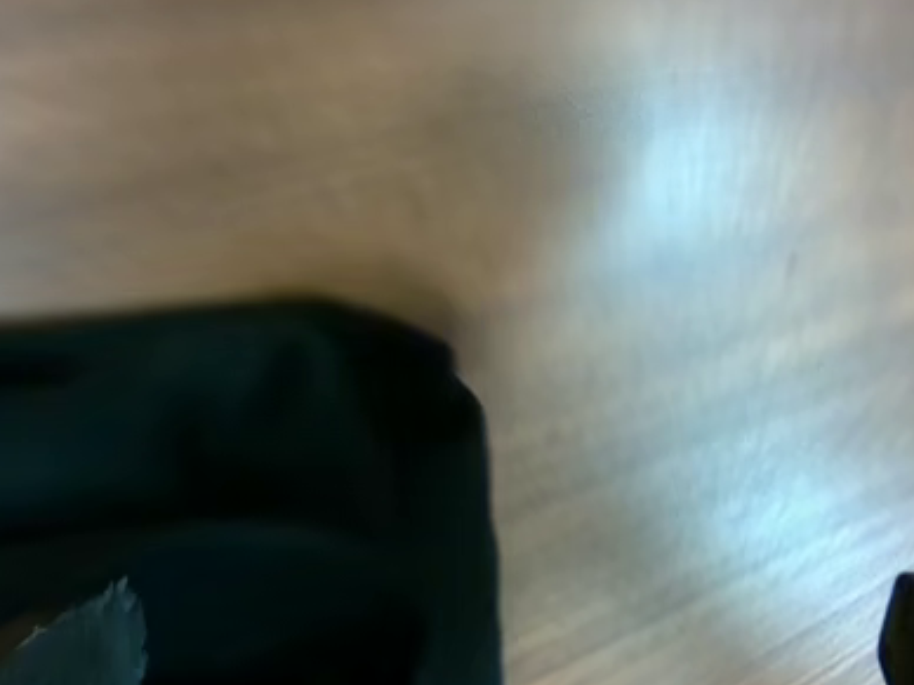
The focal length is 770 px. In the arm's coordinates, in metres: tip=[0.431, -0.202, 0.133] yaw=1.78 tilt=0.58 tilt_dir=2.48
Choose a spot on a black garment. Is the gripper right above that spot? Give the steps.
Black garment: pixel (222, 455)
Going straight down, the gripper lands at: (301, 415)
Gap right in the picture ≈ -0.021 m
Gap up in the picture ≈ -0.010 m
Picture right, in the arm's axes = (cos(yaw), sin(yaw)) = (cos(1.78), sin(1.78)) = (-0.208, 0.978)
Picture up, in the arm's axes = (-sin(yaw), cos(yaw)) = (-0.978, -0.208)
Move = gap right × picture right + gap up × picture up = -0.021 × (-0.208, 0.978) + (-0.010) × (-0.978, -0.208) = (0.014, -0.018) m
New position = tip + move = (0.431, -0.202) + (0.014, -0.018) = (0.445, -0.220) m
Distance to move = √(0.014² + (-0.018)²) = 0.023 m
Lined up (within 0.02 m)? 0.023 ≥ 0.02, so no
